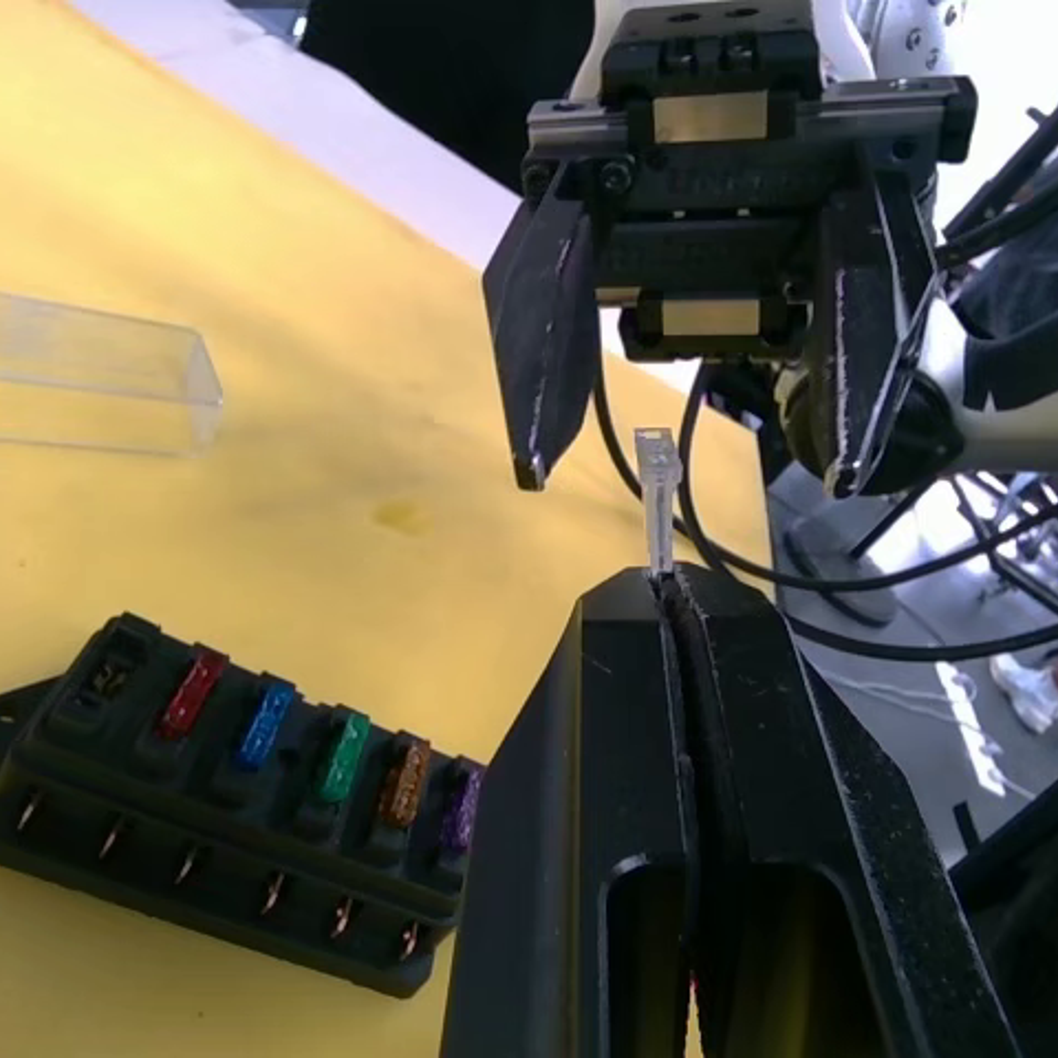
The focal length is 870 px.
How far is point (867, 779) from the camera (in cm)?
6.3
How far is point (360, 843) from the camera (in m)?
0.174
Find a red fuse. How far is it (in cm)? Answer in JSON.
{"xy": [175, 721], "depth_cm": 16.5}
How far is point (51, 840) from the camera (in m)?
0.157
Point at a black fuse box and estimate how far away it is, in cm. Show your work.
Pixel: (166, 781)
Edges: (183, 925), (266, 676)
Size in pixels = √((266 − 183)² + (925 − 676)²) = 262 px
Actual size ≈ 5.0 cm
Distance = focal length × actual size / size in pixels = 870 × 5.0 / 262 = 16.6 cm
